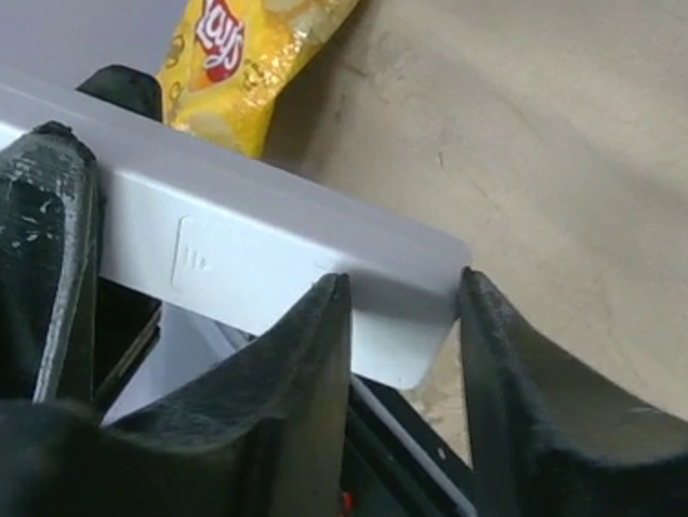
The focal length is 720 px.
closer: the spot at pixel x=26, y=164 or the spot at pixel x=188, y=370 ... The spot at pixel x=26, y=164
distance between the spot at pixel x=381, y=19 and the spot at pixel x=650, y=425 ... 32.7 cm
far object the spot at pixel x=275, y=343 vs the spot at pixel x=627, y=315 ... The spot at pixel x=627, y=315
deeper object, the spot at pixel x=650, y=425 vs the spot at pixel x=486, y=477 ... The spot at pixel x=486, y=477
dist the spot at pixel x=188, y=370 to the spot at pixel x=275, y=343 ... 62.5 cm
